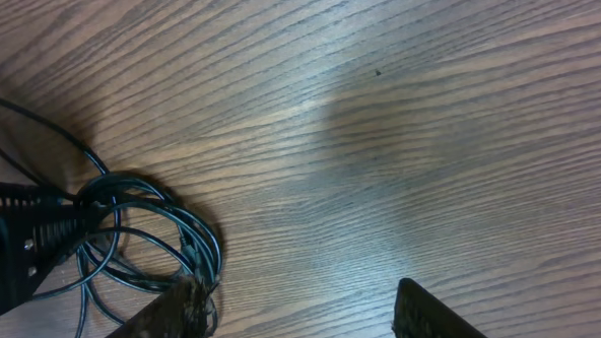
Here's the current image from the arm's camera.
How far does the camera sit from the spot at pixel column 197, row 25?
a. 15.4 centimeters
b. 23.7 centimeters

b

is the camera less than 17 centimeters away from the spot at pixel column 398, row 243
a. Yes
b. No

b

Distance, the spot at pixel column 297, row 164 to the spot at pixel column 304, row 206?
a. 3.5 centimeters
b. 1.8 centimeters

a

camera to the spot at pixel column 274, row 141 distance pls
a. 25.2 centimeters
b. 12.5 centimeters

a

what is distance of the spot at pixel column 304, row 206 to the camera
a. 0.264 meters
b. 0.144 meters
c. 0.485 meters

a

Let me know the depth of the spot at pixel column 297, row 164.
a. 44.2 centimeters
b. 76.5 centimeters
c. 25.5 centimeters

c

